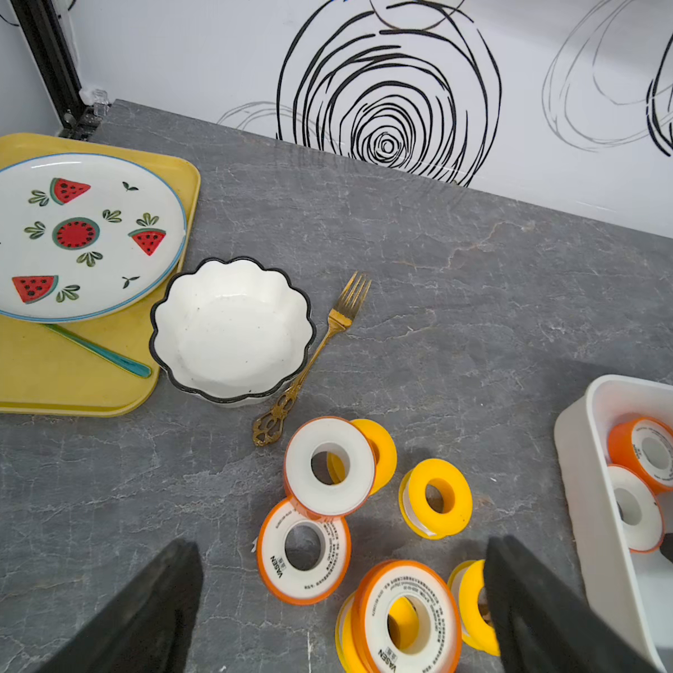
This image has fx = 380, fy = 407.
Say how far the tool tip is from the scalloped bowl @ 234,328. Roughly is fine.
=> 299 mm.
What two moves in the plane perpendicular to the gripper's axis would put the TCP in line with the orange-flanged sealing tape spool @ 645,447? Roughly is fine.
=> 312 mm right, 177 mm down.
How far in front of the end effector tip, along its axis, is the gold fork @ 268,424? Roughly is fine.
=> 208 mm.
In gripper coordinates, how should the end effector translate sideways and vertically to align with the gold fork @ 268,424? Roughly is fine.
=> 66 mm left, 129 mm down.
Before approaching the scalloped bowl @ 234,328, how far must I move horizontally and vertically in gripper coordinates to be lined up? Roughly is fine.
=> 104 mm left, 69 mm down.
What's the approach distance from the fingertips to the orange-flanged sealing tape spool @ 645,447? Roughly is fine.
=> 234 mm.
